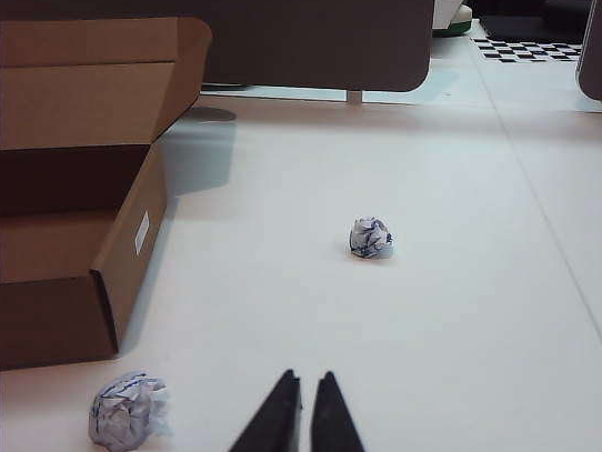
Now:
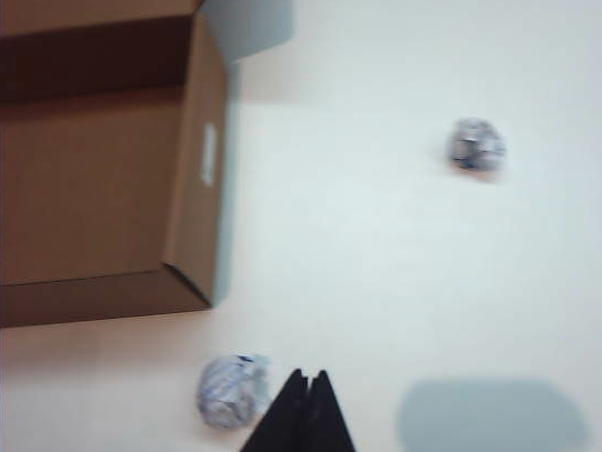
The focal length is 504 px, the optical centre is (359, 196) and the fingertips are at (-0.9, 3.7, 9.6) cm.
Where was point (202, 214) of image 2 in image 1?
[128, 267]
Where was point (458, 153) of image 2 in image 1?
[354, 243]
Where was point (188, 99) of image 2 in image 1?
[132, 188]
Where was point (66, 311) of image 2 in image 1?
out of view
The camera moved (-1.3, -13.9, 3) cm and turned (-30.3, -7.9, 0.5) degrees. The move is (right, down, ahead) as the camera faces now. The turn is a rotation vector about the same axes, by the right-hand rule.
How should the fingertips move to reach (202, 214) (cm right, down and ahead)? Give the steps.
Match in image 1: (128, 267)
Lens distortion: small
With the camera's turn undone = (128, 267) rotated by (30.3, 7.9, -0.5) degrees = (196, -6)
Disparity in y = -6 − 214 = -220 px
Pixels from centre = -6 − 196 = -202 px
Depth = (focal length × move down − pixels from centre × move ahead) ÷ disparity = (504 × (-13.9) − (-202) × 3) ÷ (-220) = (-7005.6 − (-606)) ÷ (-220) = -6399.6 ÷ (-220) = 29.1 cm
Right of the camera = (x − centre x) × depth ÷ focal length = (202 − 359) × 29.1 ÷ 504 = -9.1 cm
Down from the camera = (y − centre y) × depth ÷ focal length = (214 − 196) × 29.1 ÷ 504 = 1.0 cm
From the fingertips = (right, down, depth) − fingertips = (-9.1, 1.0, 29.1) − (-0.9, 3.7, 9.6) = (-8.2, -2.7, 19.5) cm
If I closed now, would that point be between the fingertips? no
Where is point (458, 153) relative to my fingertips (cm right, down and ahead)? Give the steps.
Match in image 1: (354, 243)
Lens distortion: small
With the camera's turn undone = (354, 243) rotated by (30.3, 7.9, -0.5) degrees = (428, -40)
Disparity in y = -40 − 153 = -193 px
Pixels from centre = -40 − 196 = -236 px
Depth = (focal length × move down − pixels from centre × move ahead) ÷ disparity = (504 × (-13.9) − (-236) × 3) ÷ (-193) = (-7005.6 − (-708)) ÷ (-193) = -6297.6 ÷ (-193) = 32.6 cm
Right of the camera = (x − centre x) × depth ÷ focal length = (458 − 359) × 32.6 ÷ 504 = 6.4 cm
Down from the camera = (y − centre y) × depth ÷ focal length = (153 − 196) × 32.6 ÷ 504 = -2.8 cm
From the fingertips = (right, down, depth) − fingertips = (6.4, -2.8, 32.6) − (-0.9, 3.7, 9.6) = (7.3, -6.5, 23.0) cm
If I closed now, would that point be between the fingertips? no
